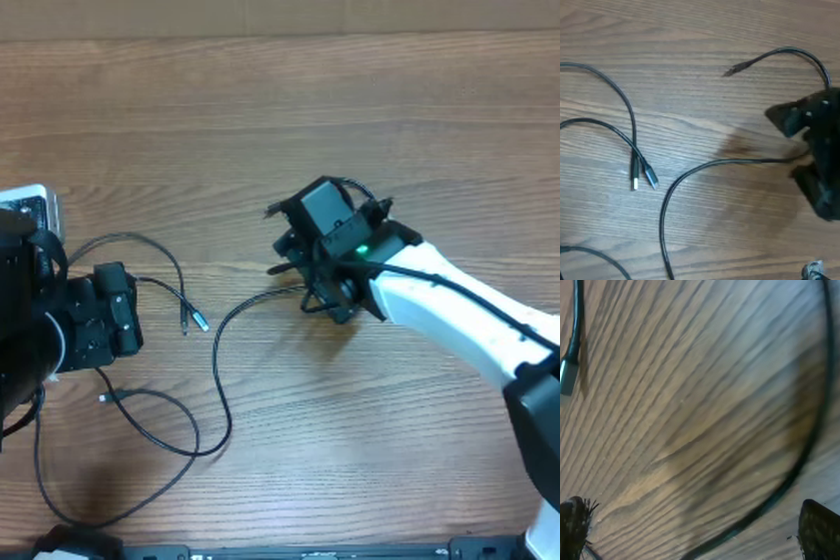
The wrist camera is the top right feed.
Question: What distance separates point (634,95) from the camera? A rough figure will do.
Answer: It's about 46 cm away.

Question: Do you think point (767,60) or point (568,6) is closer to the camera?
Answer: Point (568,6) is the nearer one.

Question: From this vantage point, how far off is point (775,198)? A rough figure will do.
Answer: It's roughly 48 cm from the lens.

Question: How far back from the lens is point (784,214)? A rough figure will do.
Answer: That's 48 cm.

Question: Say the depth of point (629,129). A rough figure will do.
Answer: Depth: 44 cm.

